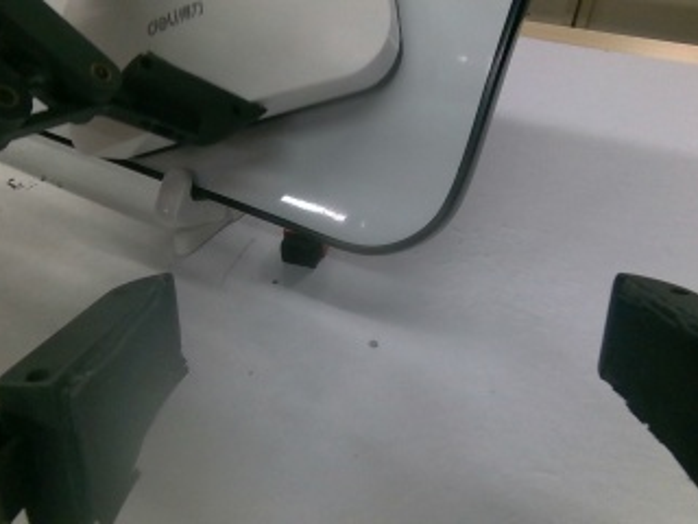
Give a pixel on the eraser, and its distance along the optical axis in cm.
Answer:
[267,42], 14.4 cm

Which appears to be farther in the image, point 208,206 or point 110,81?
point 208,206

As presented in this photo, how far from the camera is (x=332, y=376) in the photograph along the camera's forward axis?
0.153 meters

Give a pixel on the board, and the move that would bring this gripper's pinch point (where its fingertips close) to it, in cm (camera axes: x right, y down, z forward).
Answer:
[408,140], offset (1.0, -4.4, 3.5)

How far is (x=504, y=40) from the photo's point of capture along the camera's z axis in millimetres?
135

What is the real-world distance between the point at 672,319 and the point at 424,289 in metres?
0.104

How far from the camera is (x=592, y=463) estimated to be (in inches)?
5.20

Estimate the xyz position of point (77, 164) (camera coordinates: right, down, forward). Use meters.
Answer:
(-0.140, -0.050, 0.241)

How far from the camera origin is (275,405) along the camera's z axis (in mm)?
146

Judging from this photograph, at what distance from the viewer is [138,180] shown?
0.230 meters

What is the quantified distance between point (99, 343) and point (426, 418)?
10.2 centimetres

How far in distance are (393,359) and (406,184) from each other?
0.057m

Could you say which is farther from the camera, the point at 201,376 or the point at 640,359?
the point at 201,376

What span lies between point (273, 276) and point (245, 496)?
0.081 m

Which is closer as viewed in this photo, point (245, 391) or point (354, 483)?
point (354, 483)

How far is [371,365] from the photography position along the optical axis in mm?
155

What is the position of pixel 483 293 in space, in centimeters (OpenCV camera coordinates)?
(5.0, 1.2, 17.6)

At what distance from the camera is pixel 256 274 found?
0.607 ft

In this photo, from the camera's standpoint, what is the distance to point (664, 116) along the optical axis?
26.2 centimetres
